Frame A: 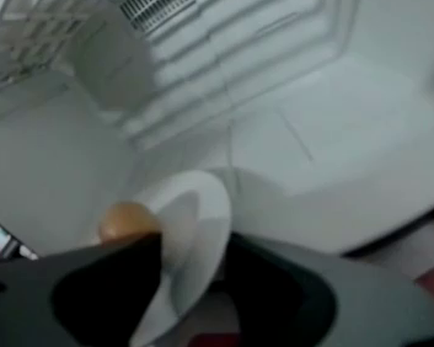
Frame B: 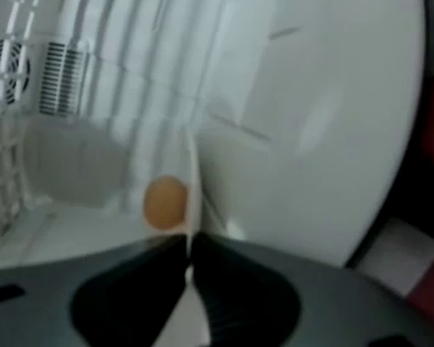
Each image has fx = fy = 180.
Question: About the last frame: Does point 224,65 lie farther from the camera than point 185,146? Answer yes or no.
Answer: no

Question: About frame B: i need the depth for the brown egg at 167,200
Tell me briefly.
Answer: Close to 149 millimetres.

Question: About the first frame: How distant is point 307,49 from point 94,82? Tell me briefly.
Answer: That's roughly 294 millimetres.

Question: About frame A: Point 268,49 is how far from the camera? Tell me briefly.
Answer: I'd estimate 194 millimetres.

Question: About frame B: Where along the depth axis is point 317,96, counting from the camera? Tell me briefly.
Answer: Maybe 75 millimetres.

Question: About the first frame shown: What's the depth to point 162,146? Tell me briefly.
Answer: 267 millimetres.

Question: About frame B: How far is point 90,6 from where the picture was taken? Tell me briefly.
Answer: That's 124 millimetres.

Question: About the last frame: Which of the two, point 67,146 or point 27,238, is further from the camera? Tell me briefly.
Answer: I think point 67,146.

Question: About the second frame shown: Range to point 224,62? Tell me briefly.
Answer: 162 millimetres from the camera.

